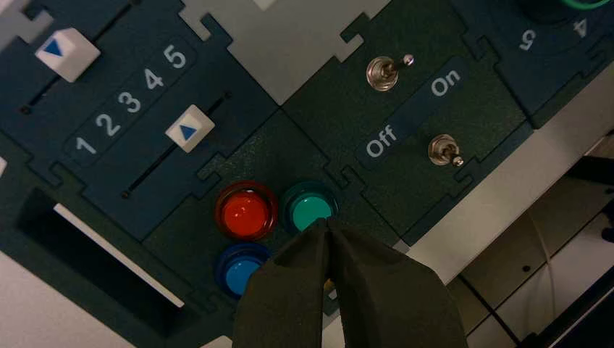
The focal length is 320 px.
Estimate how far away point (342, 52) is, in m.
0.156
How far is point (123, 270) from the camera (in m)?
0.186
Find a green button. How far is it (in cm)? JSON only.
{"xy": [312, 208], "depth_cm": 15.9}
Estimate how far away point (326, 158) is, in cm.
16.5
